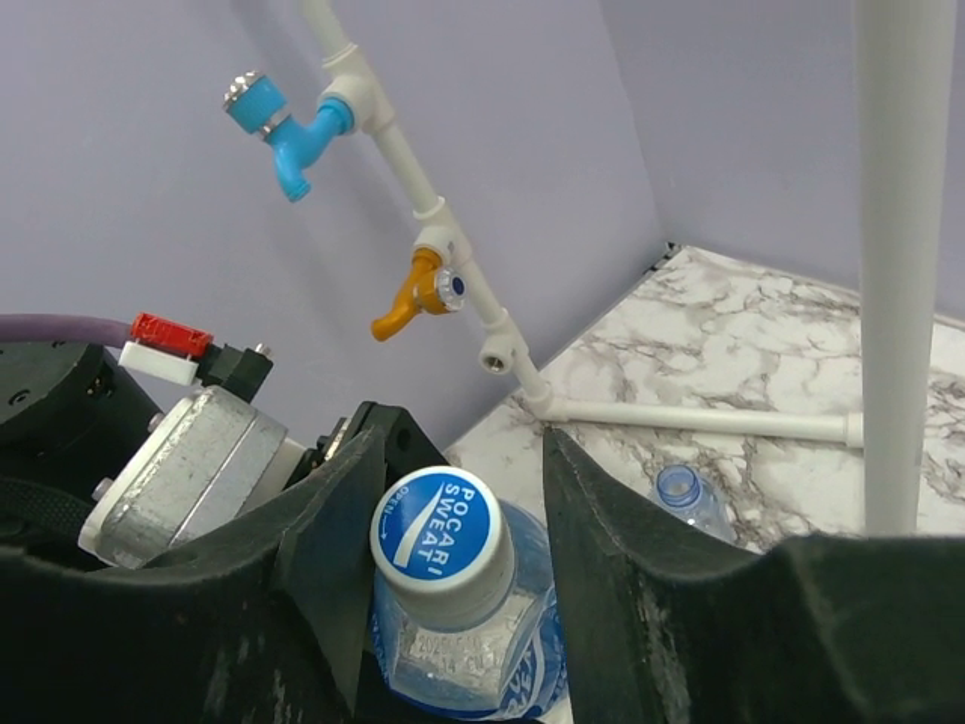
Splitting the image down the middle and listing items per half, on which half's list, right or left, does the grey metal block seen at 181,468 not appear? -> right
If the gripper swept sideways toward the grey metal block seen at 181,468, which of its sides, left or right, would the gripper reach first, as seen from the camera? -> right
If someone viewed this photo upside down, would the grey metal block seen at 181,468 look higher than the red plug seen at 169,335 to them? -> yes
